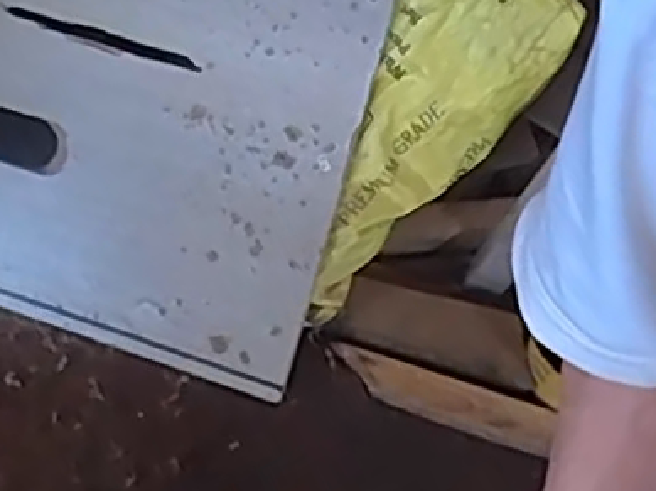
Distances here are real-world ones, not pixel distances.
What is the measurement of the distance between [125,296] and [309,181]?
11.79 inches

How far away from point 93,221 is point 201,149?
0.603 feet

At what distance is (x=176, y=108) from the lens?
1317mm

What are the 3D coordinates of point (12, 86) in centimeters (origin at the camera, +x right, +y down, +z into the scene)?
(-43.5, -21.9, 135.9)

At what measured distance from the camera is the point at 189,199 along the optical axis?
132.2 cm

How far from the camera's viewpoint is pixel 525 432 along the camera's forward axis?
1.32 meters

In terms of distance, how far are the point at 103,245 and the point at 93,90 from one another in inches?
8.32

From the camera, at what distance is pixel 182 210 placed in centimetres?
132.5

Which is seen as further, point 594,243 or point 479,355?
point 479,355

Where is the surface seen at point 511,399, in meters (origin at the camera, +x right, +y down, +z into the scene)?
(0.246, 0.204, 1.343)

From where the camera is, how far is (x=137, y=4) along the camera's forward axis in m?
1.31

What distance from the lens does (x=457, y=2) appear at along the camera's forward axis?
1204 millimetres

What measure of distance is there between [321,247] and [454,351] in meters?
0.24

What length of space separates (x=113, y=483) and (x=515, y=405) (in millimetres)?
527

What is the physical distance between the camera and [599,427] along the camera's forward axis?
449 millimetres

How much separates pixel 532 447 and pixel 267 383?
357 mm

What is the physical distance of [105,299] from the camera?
53.48 inches

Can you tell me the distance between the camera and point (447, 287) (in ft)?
4.79

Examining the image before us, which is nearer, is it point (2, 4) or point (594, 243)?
point (594, 243)

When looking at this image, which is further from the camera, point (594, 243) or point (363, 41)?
point (363, 41)

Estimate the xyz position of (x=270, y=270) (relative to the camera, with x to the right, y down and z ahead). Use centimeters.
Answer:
(-7.6, 3.2, 131.7)
